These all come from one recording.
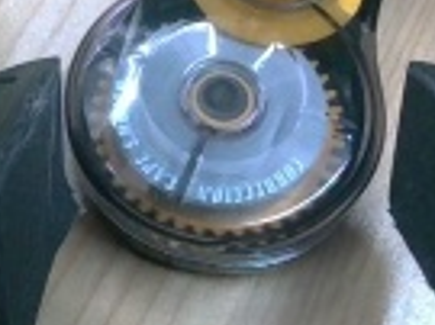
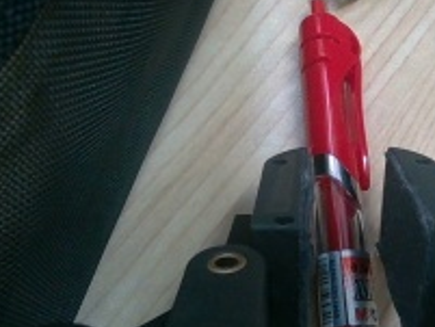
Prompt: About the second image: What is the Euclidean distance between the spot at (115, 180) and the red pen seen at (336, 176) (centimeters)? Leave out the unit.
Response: 4.8

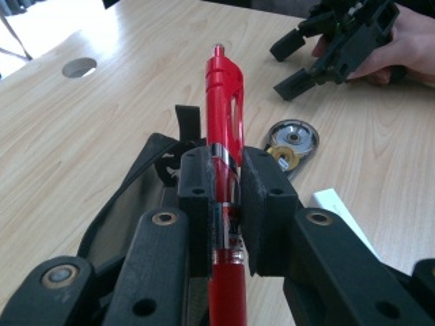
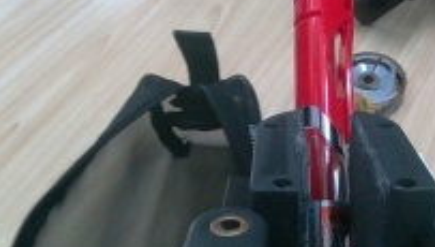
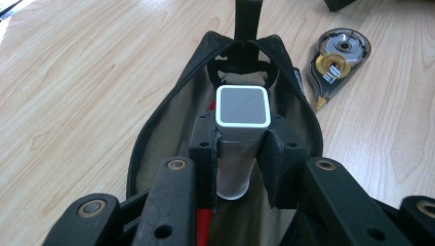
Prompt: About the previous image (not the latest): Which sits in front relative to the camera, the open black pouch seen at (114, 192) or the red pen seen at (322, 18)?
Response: red pen

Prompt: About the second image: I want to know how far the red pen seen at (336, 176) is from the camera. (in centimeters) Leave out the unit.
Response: 9.3

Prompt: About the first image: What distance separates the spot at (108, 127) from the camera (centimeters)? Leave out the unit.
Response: 9.0

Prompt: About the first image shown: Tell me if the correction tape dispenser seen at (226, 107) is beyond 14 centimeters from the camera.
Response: Nope

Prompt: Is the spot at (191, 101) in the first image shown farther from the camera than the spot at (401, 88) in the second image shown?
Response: Nope

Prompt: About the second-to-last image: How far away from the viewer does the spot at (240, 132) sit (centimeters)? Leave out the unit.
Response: 20.7

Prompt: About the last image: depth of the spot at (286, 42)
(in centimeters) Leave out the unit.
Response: 24.2

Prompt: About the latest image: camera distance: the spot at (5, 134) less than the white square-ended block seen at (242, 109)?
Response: Nope

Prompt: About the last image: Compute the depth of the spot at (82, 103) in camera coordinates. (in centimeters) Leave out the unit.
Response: 22.2

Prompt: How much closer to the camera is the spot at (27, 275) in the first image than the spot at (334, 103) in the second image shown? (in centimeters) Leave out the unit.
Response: 2.0

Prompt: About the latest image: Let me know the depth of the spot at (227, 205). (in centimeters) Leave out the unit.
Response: 16.7

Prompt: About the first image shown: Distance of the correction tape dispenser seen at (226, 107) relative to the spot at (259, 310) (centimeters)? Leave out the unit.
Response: 3.7

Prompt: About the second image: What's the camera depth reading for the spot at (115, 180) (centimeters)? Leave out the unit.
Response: 10.8

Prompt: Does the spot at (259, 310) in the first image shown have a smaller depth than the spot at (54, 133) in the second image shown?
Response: Nope

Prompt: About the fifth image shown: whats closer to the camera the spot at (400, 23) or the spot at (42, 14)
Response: spot at (400, 23)

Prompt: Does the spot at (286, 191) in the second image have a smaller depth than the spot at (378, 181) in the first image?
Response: Yep

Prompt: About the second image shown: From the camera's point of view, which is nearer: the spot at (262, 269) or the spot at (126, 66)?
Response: spot at (262, 269)

